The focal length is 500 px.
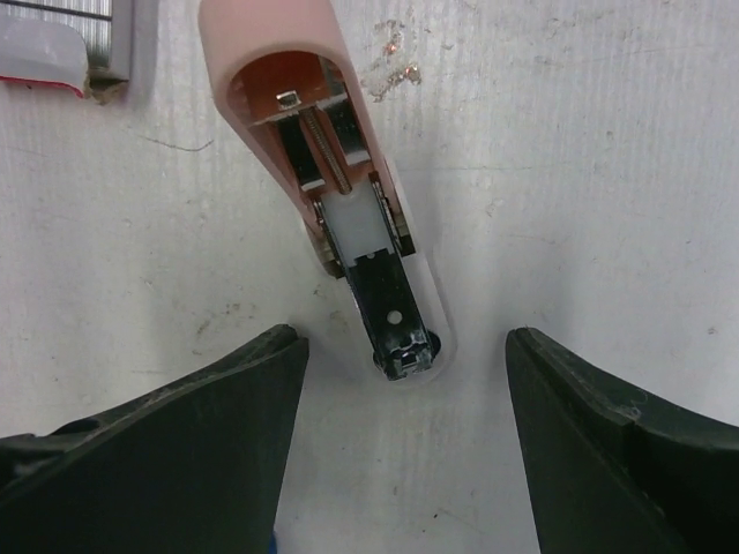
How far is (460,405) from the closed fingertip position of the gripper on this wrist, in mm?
31

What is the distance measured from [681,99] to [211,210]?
0.454 ft

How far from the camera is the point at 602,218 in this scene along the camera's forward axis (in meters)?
0.143

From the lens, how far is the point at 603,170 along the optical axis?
0.461 feet

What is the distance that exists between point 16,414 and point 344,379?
3.98 inches

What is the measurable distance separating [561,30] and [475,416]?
0.117m

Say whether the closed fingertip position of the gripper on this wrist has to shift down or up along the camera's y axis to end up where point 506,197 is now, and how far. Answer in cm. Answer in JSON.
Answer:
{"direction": "up", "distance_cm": 4.1}

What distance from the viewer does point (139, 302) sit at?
0.153 metres

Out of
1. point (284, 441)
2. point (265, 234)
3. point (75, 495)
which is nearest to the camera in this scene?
point (75, 495)

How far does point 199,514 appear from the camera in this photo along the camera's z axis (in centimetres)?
7.8

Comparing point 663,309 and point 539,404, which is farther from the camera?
point 663,309

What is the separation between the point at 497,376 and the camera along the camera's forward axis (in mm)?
155

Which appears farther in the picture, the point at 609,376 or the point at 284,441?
the point at 284,441

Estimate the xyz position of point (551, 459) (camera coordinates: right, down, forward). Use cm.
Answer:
(3.6, 3.7, 9.7)

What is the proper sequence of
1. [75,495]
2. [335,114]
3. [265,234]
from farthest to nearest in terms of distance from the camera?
[265,234] → [335,114] → [75,495]

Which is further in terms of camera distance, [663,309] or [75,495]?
[663,309]

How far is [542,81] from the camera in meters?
0.136

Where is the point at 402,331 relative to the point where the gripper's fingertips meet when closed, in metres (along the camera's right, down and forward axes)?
(-0.001, -0.003, -0.013)

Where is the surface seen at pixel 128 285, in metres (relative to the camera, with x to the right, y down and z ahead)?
(-0.070, 0.003, 0.152)

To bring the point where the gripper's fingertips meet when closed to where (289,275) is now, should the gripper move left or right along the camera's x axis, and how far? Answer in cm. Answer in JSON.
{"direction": "left", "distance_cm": 3.3}

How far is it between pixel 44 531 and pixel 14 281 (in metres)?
0.127

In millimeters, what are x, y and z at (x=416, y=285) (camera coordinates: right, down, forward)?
(14, 3, 149)

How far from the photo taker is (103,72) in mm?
129

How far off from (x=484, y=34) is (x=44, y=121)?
12.2cm

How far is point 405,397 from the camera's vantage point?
157 millimetres

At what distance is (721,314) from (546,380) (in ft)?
0.293

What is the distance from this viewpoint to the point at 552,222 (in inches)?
5.67
